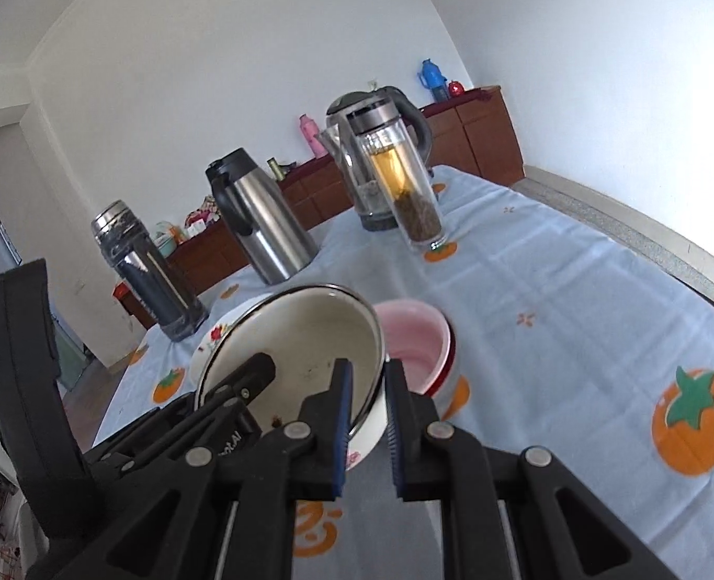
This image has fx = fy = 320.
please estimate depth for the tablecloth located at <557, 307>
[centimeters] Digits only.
26.0
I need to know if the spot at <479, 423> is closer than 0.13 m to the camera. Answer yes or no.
no
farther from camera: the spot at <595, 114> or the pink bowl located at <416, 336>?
spot at <595, 114>
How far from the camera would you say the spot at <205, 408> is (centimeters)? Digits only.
11.8
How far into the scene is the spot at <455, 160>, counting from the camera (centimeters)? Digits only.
215.1
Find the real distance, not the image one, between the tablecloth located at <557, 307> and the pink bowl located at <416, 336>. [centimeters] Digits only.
14.1
